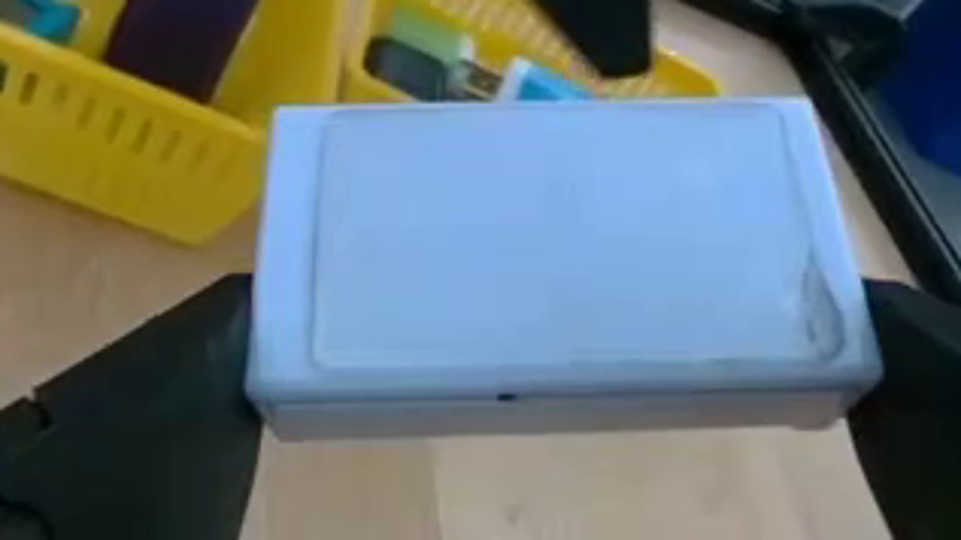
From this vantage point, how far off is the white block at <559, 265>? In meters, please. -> Approximately 0.096 meters
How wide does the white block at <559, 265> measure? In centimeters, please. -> Approximately 3.3 centimeters
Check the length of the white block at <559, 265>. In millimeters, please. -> Approximately 59 millimeters
